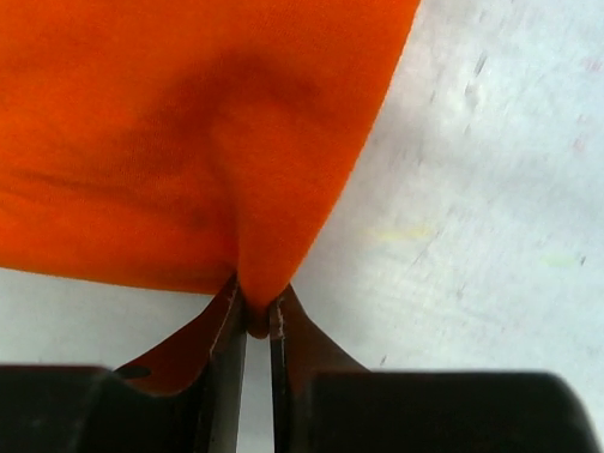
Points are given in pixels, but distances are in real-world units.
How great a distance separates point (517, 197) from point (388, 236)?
0.040 metres

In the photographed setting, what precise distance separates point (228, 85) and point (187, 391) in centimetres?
9.3

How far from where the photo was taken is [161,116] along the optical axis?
0.130 meters

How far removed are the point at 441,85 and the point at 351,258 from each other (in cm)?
5.7

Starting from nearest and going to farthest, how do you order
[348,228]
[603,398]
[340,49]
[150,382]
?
[603,398]
[150,382]
[340,49]
[348,228]

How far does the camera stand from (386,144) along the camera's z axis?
0.139 meters

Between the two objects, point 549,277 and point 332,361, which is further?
point 549,277

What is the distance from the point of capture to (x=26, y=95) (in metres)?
0.129

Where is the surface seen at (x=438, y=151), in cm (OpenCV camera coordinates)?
(4.0, -2.2, 14.0)

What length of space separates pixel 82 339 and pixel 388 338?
106 mm

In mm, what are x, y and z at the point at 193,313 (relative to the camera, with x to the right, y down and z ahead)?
(-37, 29, 156)

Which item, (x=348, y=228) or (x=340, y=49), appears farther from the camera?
(x=348, y=228)

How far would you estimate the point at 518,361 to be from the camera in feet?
0.520

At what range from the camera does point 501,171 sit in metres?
0.141

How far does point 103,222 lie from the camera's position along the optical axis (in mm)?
139

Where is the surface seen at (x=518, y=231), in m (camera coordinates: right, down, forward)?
(0.066, 0.002, 0.146)

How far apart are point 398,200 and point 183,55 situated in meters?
0.074

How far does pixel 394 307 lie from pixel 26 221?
119 millimetres

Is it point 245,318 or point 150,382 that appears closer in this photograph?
point 150,382

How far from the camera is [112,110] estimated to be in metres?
0.129

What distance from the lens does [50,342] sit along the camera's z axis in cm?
15.9

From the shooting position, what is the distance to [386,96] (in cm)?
13.6

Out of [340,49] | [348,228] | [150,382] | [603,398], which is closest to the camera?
[603,398]
